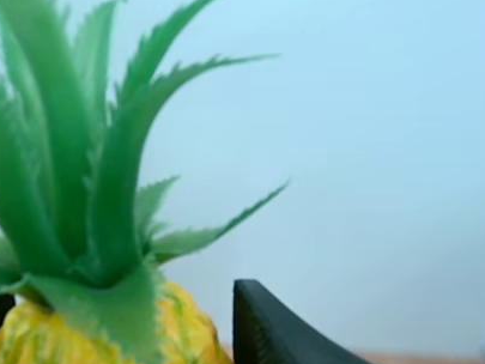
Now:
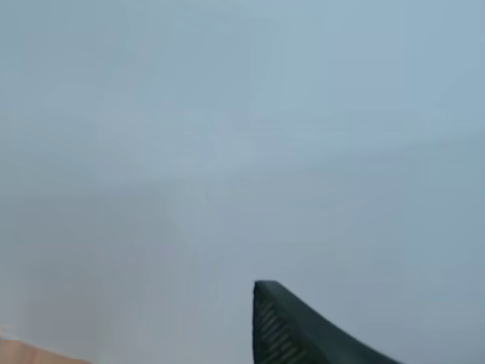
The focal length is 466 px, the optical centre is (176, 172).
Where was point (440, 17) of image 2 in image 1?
out of view
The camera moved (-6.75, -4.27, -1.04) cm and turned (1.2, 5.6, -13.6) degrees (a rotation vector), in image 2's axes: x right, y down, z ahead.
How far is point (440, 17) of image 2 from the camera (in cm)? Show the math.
Match in image 1: out of view, so can't triangulate
Estimated depth ≈ 20.3 cm
